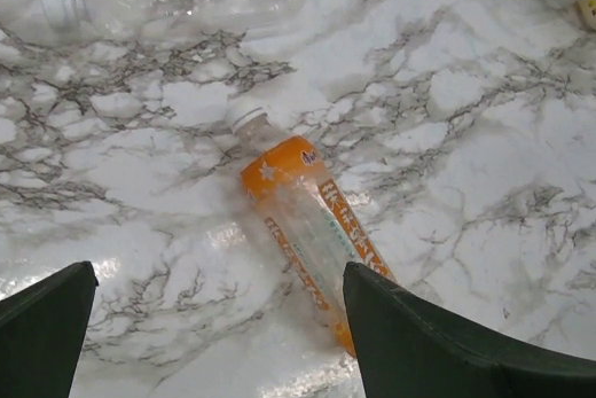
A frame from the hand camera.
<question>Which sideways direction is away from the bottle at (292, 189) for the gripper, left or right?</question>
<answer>Left</answer>
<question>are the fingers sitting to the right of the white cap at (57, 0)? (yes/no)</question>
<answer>Yes</answer>
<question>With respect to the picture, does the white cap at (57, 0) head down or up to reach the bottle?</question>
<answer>Down</answer>
